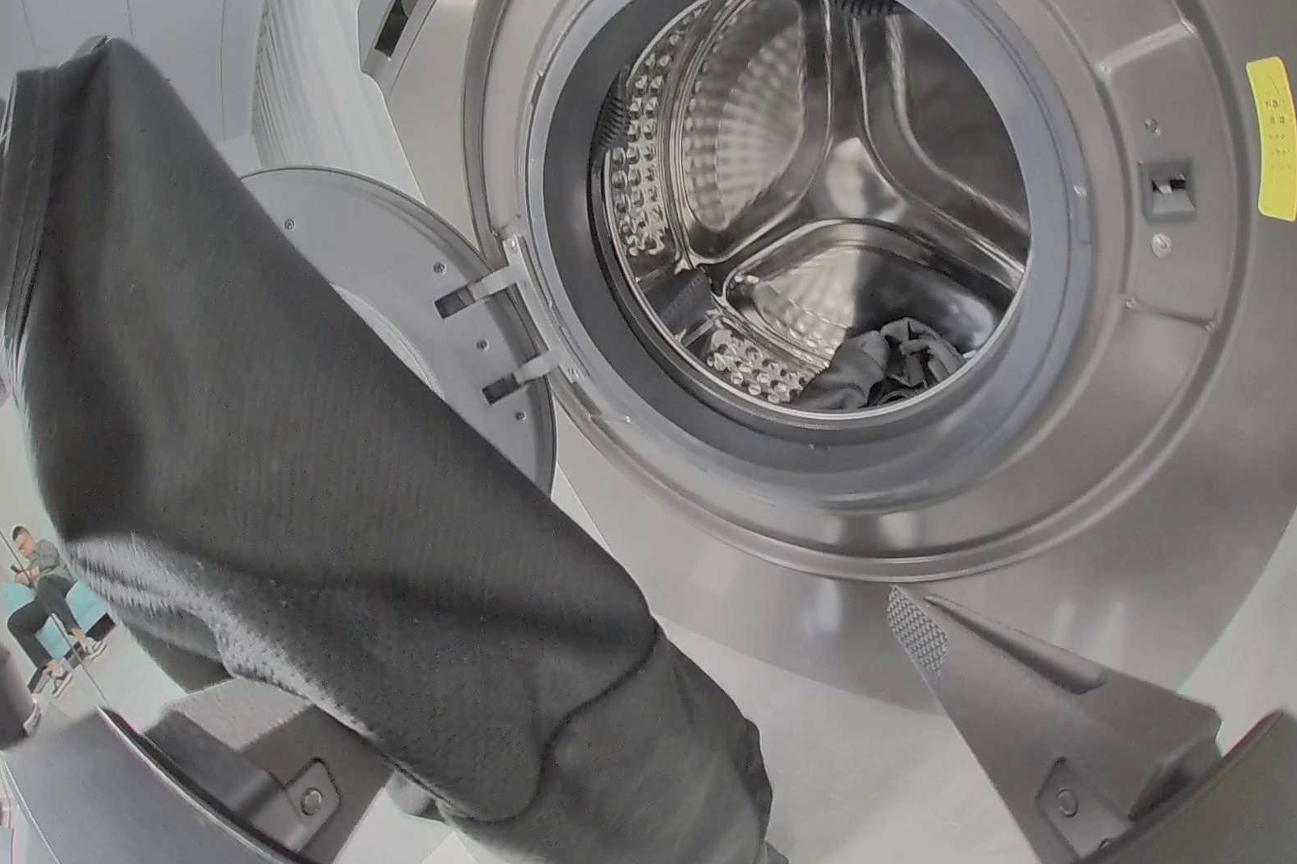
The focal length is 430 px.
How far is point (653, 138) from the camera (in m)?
0.49
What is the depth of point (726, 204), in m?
0.52
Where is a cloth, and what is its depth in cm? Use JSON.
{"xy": [884, 366], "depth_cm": 36.8}
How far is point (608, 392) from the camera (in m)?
0.34
